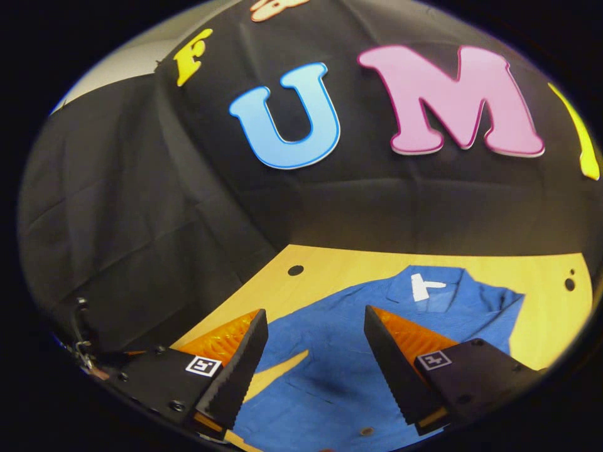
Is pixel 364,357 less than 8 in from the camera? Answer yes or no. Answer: No
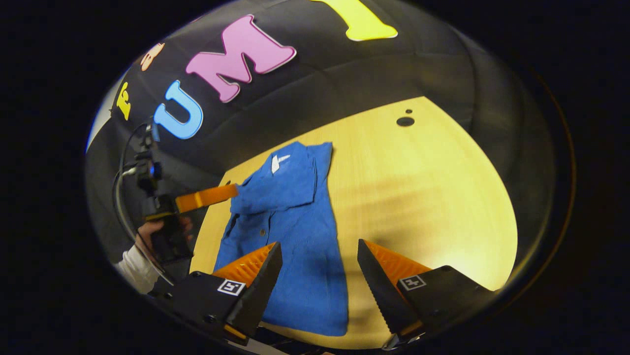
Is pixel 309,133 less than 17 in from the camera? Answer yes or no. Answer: No
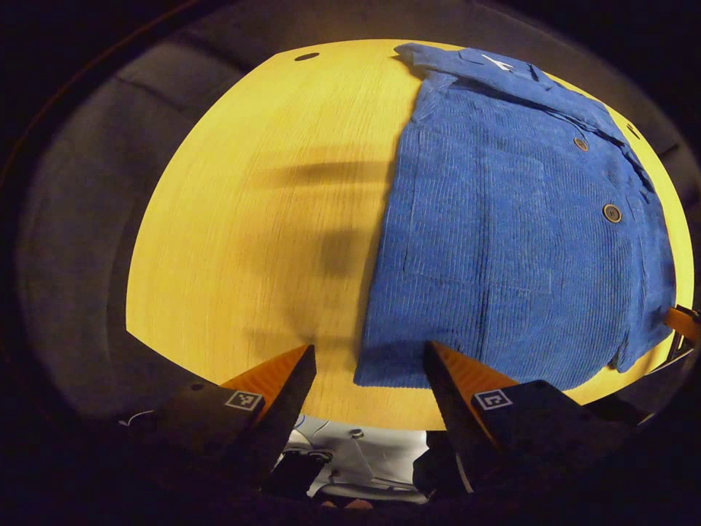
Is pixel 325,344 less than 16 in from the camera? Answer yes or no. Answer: Yes
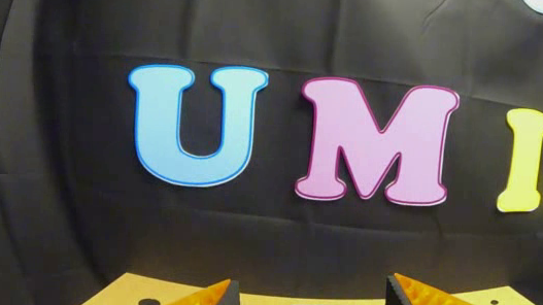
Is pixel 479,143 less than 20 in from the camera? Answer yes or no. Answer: No
